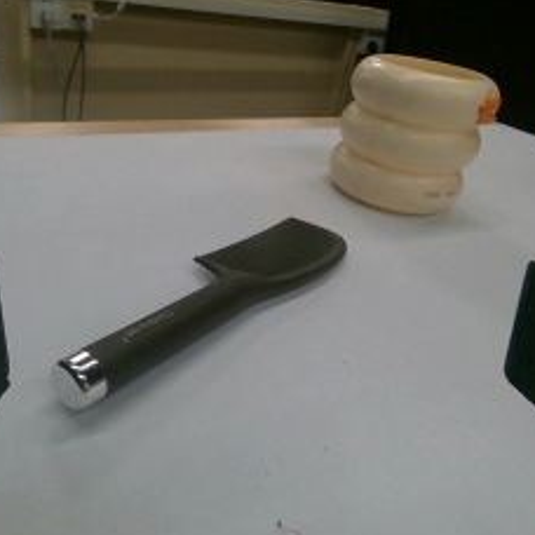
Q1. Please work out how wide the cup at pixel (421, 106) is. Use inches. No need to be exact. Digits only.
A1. 4

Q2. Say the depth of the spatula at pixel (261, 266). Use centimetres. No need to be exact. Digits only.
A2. 27

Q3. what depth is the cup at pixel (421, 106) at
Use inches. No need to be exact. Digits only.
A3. 13

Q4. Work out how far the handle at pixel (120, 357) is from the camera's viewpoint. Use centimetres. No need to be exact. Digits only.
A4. 18

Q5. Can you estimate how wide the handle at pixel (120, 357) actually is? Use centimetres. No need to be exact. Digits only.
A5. 2

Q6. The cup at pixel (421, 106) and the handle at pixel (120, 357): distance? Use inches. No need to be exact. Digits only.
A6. 11

